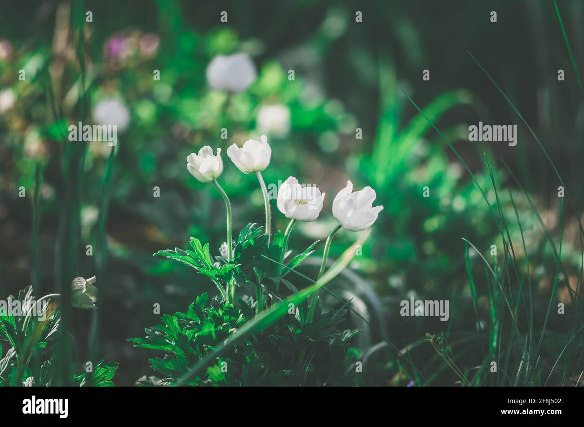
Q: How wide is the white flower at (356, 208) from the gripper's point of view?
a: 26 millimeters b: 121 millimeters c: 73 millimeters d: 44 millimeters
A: d
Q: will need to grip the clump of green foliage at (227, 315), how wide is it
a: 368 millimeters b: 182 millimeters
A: b
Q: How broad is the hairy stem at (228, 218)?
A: 3 millimeters.
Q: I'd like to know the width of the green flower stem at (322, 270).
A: 3 millimeters.
